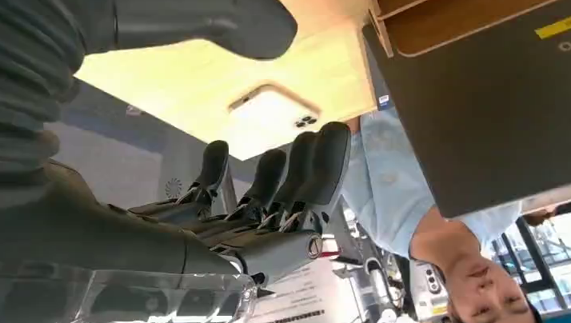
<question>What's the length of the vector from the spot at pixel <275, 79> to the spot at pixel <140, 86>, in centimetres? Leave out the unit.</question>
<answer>17.4</answer>
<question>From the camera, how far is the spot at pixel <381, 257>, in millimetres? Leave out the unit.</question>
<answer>2061</answer>
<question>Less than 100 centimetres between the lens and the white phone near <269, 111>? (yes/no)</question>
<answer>Yes.</answer>
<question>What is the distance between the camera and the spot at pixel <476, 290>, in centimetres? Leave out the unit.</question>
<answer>73.9</answer>
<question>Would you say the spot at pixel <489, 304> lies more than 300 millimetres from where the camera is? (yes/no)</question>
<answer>Yes.</answer>
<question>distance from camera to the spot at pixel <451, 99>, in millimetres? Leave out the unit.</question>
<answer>313</answer>
